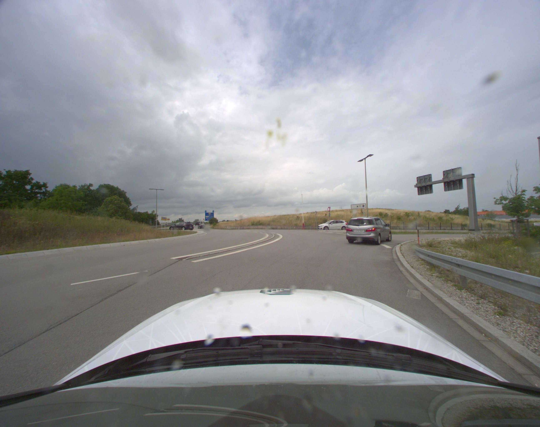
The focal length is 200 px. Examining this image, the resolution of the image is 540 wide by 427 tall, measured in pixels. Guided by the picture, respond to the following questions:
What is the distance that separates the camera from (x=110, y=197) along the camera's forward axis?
48997 millimetres

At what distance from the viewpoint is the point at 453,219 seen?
49881 mm

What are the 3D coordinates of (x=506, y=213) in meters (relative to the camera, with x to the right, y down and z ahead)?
(15.54, 0.08, 13.49)

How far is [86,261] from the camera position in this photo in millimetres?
7740

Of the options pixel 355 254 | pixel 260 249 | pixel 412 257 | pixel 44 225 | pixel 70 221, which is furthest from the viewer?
pixel 70 221

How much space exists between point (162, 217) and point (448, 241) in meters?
43.7

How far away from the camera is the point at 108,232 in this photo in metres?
17.4

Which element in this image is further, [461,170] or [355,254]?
[461,170]

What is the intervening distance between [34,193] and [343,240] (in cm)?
6855

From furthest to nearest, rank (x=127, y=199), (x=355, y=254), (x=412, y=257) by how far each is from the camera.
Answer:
(x=127, y=199), (x=355, y=254), (x=412, y=257)

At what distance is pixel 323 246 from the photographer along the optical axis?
1110cm

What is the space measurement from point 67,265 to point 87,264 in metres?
0.56

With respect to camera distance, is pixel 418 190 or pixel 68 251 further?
pixel 418 190

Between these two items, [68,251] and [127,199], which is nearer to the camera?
[68,251]

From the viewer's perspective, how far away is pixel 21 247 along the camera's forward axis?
1164cm

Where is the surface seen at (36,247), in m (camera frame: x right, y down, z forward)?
(-13.81, 2.03, 11.77)

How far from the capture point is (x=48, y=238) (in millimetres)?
13460

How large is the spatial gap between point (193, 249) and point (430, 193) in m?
35.8

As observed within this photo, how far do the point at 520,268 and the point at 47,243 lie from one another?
2278 cm

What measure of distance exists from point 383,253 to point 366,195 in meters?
14.2

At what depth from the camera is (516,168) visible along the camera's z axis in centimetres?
1380

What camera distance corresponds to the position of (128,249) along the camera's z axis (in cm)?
1065

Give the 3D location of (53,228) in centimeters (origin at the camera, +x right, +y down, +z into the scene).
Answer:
(-1586, 116, 1455)
